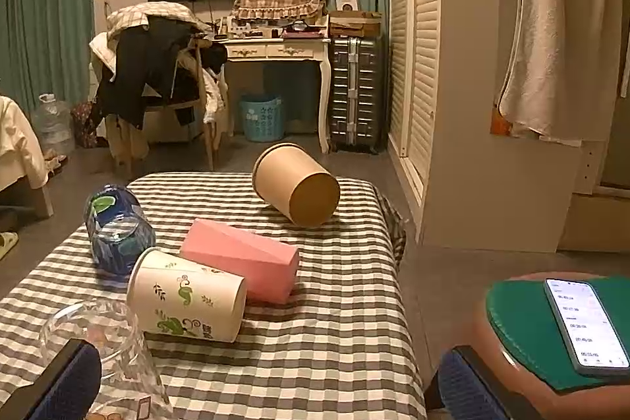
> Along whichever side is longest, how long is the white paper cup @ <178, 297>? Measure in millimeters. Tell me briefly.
Best guess, 90 millimetres.
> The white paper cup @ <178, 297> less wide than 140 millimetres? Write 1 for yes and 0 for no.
1
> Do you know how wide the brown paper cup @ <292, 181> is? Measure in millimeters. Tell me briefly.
73 millimetres or so.
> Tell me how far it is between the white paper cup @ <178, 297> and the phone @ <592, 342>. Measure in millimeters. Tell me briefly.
Close to 419 millimetres.
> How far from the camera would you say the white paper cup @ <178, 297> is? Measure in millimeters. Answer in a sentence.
It's about 294 millimetres away.
